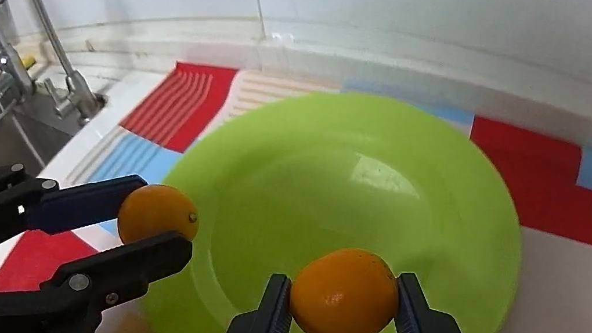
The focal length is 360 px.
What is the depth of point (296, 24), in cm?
27.3
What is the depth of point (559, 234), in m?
0.20
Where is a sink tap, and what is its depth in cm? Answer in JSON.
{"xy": [80, 98], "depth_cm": 32.1}
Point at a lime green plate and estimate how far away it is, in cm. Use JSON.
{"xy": [300, 179], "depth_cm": 22.9}
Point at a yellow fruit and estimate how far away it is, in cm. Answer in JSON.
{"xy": [345, 295], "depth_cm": 10.4}
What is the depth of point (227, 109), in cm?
28.9
